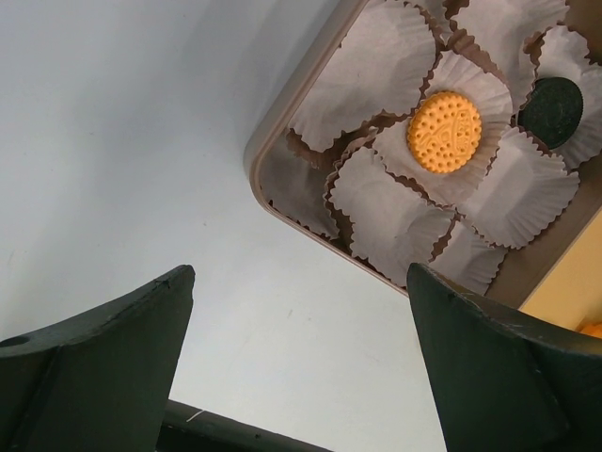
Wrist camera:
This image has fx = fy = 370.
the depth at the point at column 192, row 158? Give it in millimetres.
From where the picture was taken, the point at column 192, row 158 is about 211 millimetres away.

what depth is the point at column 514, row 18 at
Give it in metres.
Along the camera's viewing axis, the point at column 514, row 18 is 0.21 metres out.

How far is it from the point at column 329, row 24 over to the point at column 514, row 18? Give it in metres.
The point at column 514, row 18 lies at a distance from the point at column 329, row 24 of about 0.11 metres.

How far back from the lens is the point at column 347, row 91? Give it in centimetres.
The camera is separated from the point at column 347, row 91 by 21 centimetres.

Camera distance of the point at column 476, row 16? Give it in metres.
In this image, the depth of the point at column 476, row 16 is roughly 0.20 metres.

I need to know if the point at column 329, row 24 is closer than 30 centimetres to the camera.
Yes.

